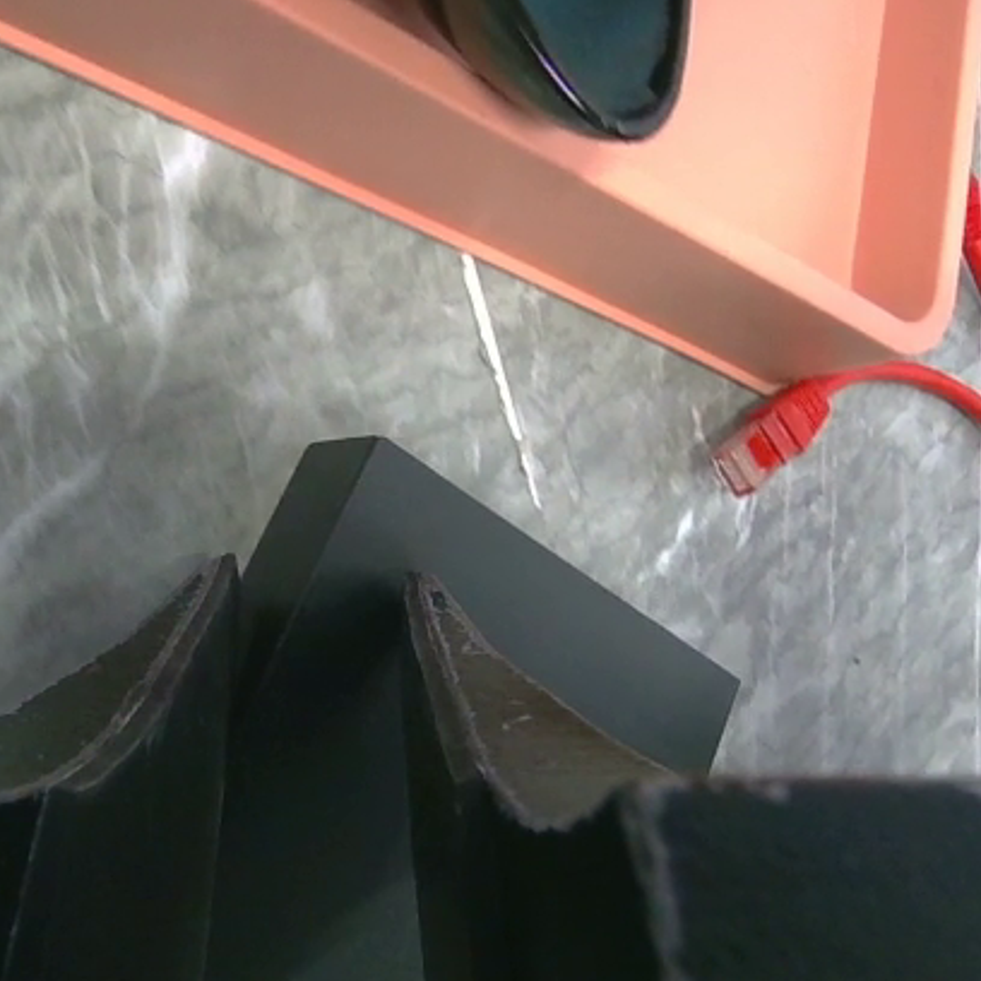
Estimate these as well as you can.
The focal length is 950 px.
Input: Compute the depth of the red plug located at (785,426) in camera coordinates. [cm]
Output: 21.8 centimetres
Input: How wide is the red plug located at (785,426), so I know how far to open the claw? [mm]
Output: 15 millimetres
